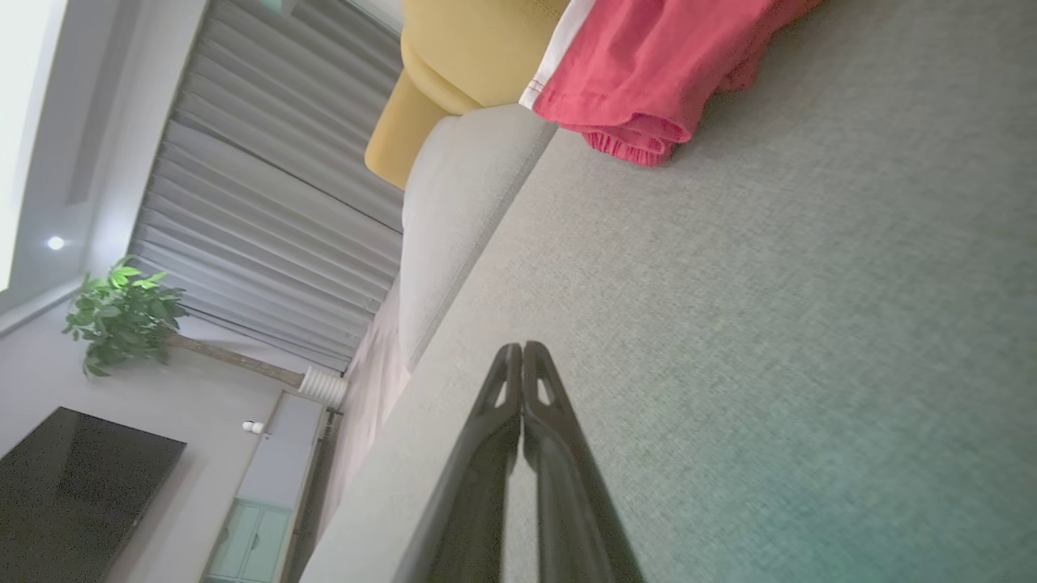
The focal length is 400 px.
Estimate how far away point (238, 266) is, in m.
3.619
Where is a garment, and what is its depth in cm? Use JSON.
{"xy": [649, 74], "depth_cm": 18.2}
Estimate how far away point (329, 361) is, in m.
4.253
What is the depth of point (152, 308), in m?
2.904
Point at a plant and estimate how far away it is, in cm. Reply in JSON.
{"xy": [122, 317], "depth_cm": 278.3}
